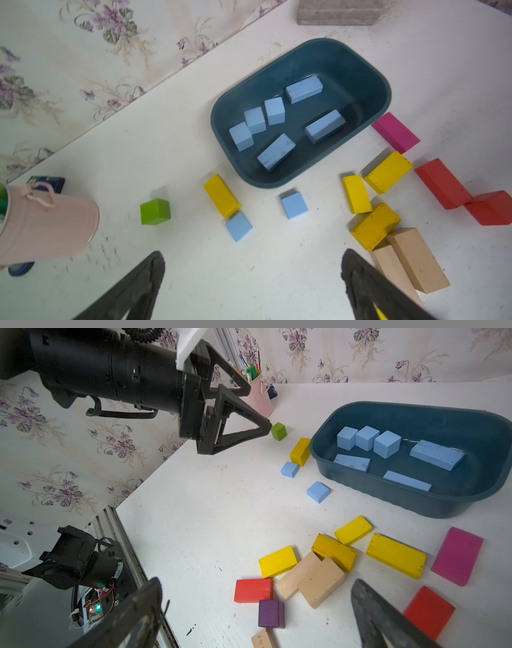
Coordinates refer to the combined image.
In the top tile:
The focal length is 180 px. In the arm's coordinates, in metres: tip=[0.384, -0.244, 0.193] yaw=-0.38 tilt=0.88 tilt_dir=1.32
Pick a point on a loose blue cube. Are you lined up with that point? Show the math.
Loose blue cube: pixel (294, 205)
Where the gripper would land if lowered straight down: (273, 245)
Gap right in the image: about 0.034 m
Gap up in the image: about 0.049 m
Image right, in the arm's axes = (cos(yaw), sin(yaw)) = (cos(-0.38), sin(-0.38)) = (0.929, -0.371)
Image up, in the arm's axes = (-sin(yaw), cos(yaw)) = (0.371, 0.929)
Move = gap right * image right + gap up * image up = 0.034 * (0.929, -0.371) + 0.049 * (0.371, 0.929) = (0.050, 0.033) m
New position = tip + move = (0.384, -0.244) + (0.050, 0.033) = (0.434, -0.211) m
Distance to move = sqrt(0.050^2 + 0.033^2) = 0.060 m
Lined up (within 0.02 m)? 0.060 >= 0.02, so no
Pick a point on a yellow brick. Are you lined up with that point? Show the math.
Yellow brick: pixel (221, 195)
Where the gripper would land if lowered straight down: (273, 245)
Gap right in the image: about -0.071 m
Gap up in the image: about 0.065 m
Image right, in the arm's axes = (cos(yaw), sin(yaw)) = (cos(-0.38), sin(-0.38)) = (0.929, -0.371)
Image up, in the arm's axes = (-sin(yaw), cos(yaw)) = (0.371, 0.929)
Move = gap right * image right + gap up * image up = -0.071 * (0.929, -0.371) + 0.065 * (0.371, 0.929) = (-0.042, 0.087) m
New position = tip + move = (0.384, -0.244) + (-0.042, 0.087) = (0.342, -0.157) m
Distance to move = sqrt((-0.042)^2 + 0.087^2) = 0.097 m
Lined up (within 0.02 m)? 0.097 >= 0.02, so no
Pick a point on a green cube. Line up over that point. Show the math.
Green cube: pixel (155, 211)
Where the gripper would land if lowered straight down: (273, 245)
Gap right in the image: about -0.174 m
Gap up in the image: about 0.045 m
Image right, in the arm's axes = (cos(yaw), sin(yaw)) = (cos(-0.38), sin(-0.38)) = (0.929, -0.371)
Image up, in the arm's axes = (-sin(yaw), cos(yaw)) = (0.371, 0.929)
Move = gap right * image right + gap up * image up = -0.174 * (0.929, -0.371) + 0.045 * (0.371, 0.929) = (-0.145, 0.106) m
New position = tip + move = (0.384, -0.244) + (-0.145, 0.106) = (0.239, -0.138) m
Distance to move = sqrt((-0.145)^2 + 0.106^2) = 0.180 m
Lined up before the move (within 0.02 m)? 0.180 >= 0.02, so no
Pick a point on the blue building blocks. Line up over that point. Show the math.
Blue building blocks: pixel (274, 111)
Where the gripper would land if lowered straight down: (273, 245)
Gap right in the image: about 0.013 m
Gap up in the image: about 0.193 m
Image right, in the arm's axes = (cos(yaw), sin(yaw)) = (cos(-0.38), sin(-0.38)) = (0.929, -0.371)
Image up, in the arm's axes = (-sin(yaw), cos(yaw)) = (0.371, 0.929)
Move = gap right * image right + gap up * image up = 0.013 * (0.929, -0.371) + 0.193 * (0.371, 0.929) = (0.084, 0.174) m
New position = tip + move = (0.384, -0.244) + (0.084, 0.174) = (0.468, -0.070) m
Distance to move = sqrt(0.084^2 + 0.174^2) = 0.193 m
Lined up before the move (within 0.02 m)? 0.193 >= 0.02, so no
